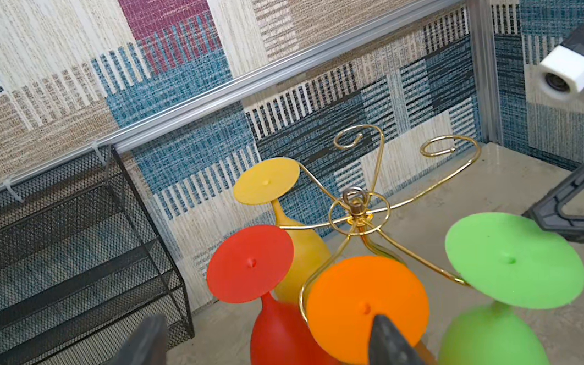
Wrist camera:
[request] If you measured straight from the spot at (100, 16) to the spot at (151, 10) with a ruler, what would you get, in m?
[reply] 0.076 m
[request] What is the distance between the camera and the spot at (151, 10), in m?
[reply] 0.544 m
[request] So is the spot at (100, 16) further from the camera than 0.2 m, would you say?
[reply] yes
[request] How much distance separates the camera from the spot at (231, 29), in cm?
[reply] 61.4 cm
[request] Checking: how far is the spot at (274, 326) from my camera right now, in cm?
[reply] 33.6 cm
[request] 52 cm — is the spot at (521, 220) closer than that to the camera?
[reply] yes
